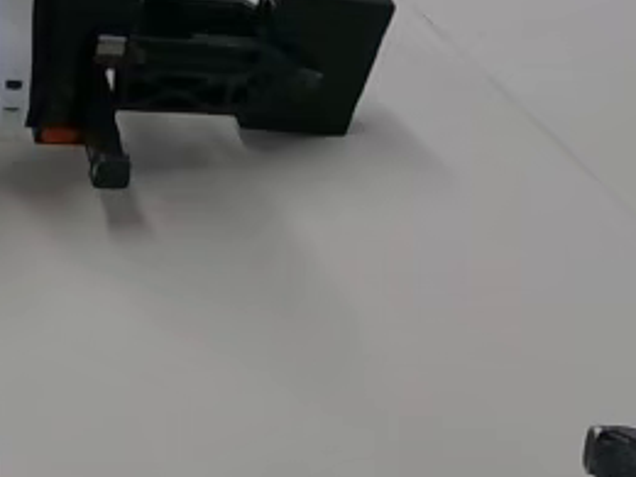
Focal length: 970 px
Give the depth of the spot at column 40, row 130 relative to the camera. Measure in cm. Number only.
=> 32.3
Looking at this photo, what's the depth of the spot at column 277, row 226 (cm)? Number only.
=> 34.0
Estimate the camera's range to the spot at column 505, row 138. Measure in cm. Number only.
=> 40.4
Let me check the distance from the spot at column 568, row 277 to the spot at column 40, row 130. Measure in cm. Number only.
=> 18.5
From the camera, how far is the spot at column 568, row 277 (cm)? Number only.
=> 34.2
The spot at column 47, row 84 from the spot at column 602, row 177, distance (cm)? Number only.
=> 21.2
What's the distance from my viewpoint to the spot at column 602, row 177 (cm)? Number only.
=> 39.1
